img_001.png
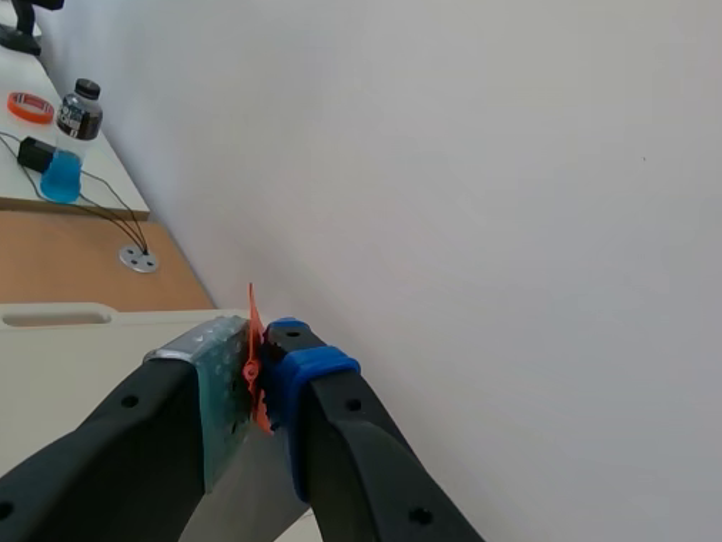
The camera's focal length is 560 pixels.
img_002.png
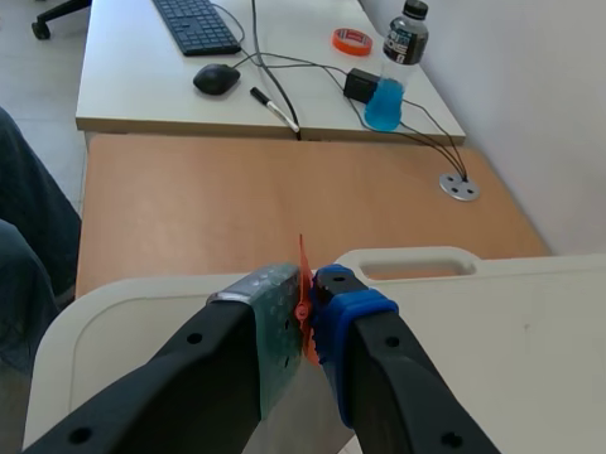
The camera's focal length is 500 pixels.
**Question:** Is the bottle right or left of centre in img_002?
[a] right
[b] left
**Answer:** [a] right

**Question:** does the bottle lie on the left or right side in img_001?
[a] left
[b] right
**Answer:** [a] left

